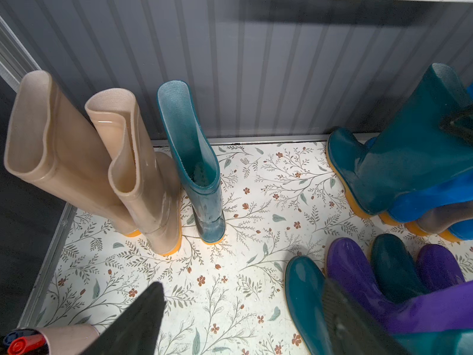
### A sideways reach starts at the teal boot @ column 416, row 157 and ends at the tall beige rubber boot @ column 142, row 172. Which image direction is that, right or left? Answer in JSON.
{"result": "left"}

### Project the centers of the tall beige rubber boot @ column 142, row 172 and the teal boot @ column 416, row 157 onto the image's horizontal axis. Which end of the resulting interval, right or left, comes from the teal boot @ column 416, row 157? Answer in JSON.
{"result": "right"}

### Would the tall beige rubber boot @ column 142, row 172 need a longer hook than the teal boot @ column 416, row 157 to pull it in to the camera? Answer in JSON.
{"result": "no"}

